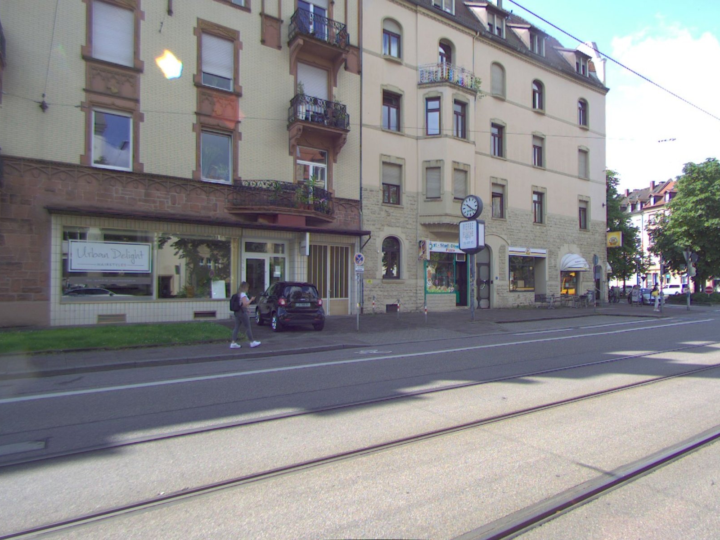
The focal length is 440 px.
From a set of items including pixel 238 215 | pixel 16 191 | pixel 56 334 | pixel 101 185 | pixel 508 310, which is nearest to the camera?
pixel 56 334

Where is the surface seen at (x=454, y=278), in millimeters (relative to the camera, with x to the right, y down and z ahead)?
(5263, 457, 24262)

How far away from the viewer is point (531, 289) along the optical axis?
27.2 meters

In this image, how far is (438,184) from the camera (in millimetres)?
22021

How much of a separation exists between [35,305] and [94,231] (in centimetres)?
331

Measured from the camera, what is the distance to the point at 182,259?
2177cm

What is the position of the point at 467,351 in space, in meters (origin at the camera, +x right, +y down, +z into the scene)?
(2.45, 1.78, 9.96)

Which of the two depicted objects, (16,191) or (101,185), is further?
(101,185)

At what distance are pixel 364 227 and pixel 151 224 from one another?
8448 mm

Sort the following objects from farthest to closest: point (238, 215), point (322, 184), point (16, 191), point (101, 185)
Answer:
point (322, 184) > point (238, 215) > point (101, 185) > point (16, 191)

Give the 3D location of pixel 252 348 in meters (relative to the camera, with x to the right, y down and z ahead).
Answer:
(-2.57, 1.83, 10.75)

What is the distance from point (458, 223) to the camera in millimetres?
18717

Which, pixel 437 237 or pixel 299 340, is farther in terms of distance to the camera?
pixel 437 237

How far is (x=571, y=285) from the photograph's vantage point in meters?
30.1

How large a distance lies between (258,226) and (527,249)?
1691 cm

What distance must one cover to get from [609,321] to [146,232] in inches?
756

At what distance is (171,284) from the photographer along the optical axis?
70.1 ft

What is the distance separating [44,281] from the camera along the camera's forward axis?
567 inches

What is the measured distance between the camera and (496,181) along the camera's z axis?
25.8 metres

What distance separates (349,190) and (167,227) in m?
7.89

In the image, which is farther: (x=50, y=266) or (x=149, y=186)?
(x=149, y=186)

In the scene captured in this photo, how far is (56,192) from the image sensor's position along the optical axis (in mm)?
14606

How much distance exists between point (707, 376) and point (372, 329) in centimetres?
915
